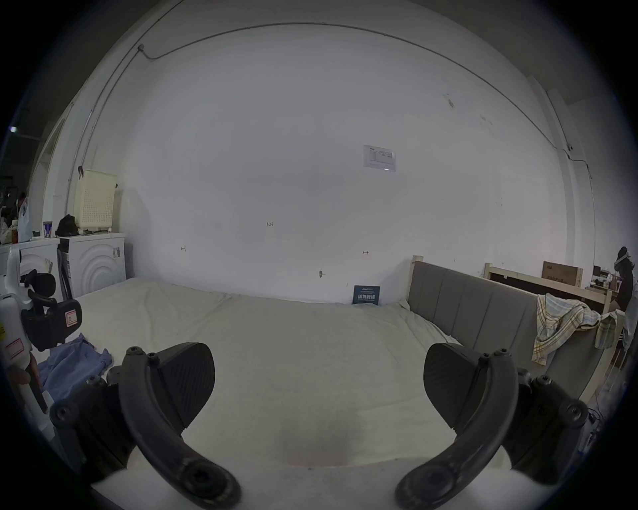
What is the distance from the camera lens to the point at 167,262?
44.20 inches

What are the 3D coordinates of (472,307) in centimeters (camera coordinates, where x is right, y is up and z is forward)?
(58.7, -20.0, 54.9)

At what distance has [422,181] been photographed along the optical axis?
114.0 centimetres

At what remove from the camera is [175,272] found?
3.713ft

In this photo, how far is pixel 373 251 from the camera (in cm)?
117.5

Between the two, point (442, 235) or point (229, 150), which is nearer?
point (229, 150)

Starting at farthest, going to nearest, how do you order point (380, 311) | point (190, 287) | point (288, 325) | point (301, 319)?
1. point (190, 287)
2. point (380, 311)
3. point (301, 319)
4. point (288, 325)

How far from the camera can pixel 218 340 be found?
0.587m

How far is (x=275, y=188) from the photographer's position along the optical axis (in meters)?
1.109

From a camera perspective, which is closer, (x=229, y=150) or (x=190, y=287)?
(x=229, y=150)

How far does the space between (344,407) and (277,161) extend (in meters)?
1.257

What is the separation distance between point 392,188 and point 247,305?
1144 millimetres

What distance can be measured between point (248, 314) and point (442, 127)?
192.8cm

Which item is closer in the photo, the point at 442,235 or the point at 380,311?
the point at 380,311

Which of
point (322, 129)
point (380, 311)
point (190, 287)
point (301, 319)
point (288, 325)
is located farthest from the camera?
point (190, 287)

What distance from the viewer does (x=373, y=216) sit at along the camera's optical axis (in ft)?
3.781

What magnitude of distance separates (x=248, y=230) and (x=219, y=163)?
0.528 m

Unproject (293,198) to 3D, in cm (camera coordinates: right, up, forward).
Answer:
(-15.6, 35.1, 112.1)

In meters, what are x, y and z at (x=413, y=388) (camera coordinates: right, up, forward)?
(0.271, -0.381, 0.408)

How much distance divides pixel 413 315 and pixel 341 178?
91.7 centimetres

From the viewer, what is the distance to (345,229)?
115.4cm

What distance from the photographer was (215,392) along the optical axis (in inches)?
13.78

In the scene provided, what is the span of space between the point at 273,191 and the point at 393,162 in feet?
2.689
